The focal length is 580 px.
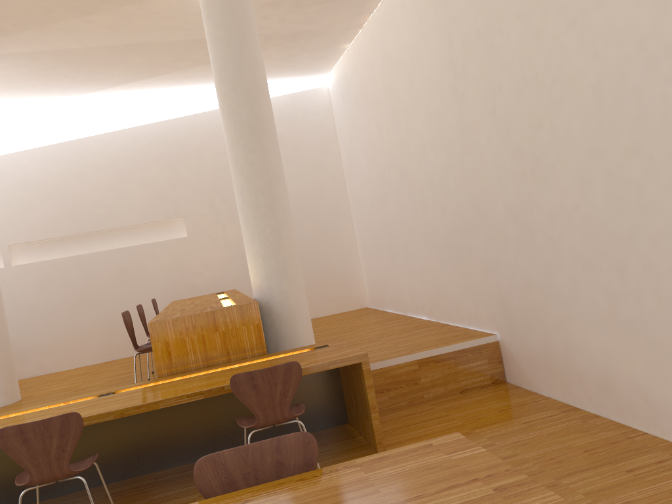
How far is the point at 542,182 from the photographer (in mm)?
3592

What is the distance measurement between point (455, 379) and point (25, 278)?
549cm

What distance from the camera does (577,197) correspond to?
3.30 metres

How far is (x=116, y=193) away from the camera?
7409 millimetres

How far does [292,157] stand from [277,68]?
1.22 m

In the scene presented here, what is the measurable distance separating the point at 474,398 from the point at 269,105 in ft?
9.12

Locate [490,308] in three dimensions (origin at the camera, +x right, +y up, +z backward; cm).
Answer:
(121, -44, -456)

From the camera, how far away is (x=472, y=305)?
4.86 meters

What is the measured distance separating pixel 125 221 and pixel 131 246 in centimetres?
33

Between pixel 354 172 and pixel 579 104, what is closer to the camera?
pixel 579 104

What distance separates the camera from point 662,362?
9.47 ft

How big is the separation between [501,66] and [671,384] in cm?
216

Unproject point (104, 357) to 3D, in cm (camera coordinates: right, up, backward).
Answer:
(-291, -133, -731)

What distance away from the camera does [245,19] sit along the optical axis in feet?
15.2

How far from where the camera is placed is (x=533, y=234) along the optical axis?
379cm

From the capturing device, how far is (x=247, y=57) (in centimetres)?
460

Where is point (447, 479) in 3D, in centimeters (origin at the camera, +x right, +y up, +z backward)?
(29, -59, -152)

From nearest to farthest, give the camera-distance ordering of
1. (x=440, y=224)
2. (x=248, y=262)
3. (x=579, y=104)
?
(x=579, y=104)
(x=248, y=262)
(x=440, y=224)

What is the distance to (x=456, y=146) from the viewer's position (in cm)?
463

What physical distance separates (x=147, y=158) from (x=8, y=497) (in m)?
4.73

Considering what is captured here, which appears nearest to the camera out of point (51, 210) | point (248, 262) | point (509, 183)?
point (509, 183)

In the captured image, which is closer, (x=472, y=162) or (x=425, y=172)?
(x=472, y=162)

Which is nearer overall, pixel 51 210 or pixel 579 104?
pixel 579 104
